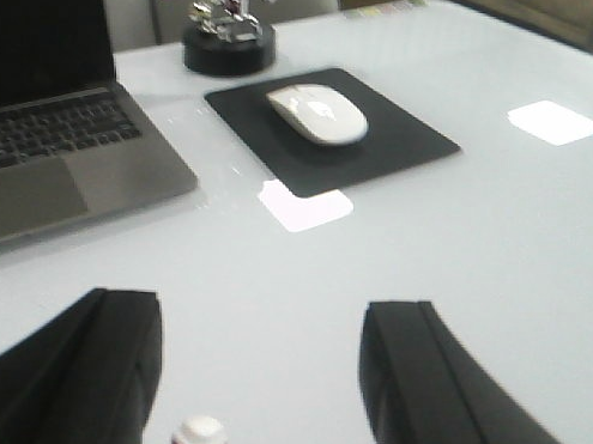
Give the depth of pixel <224, 212> relative to the camera. Use m. Round it. Leave out the unit.
0.45
depth from camera for pixel <398, 220>
Use m. Round it. Leave out the unit.
0.45
what is distance of pixel <179, 7> to the camera
Use m. Round it. Leave out the unit.
0.81
Is pixel <225, 31> nearer to the point the photo was taken from than pixel <207, 312>?
no
Give me the direct distance from pixel <224, 212> to pixel <114, 275>. Use m. Round it. Leave out the unit.
0.10
I'd like the distance from the camera to pixel <114, 275>. Use m. Round it. Leave out the unit.
0.39
I need to know: is pixel <574, 216> over 0.23 metres from the camera?
yes
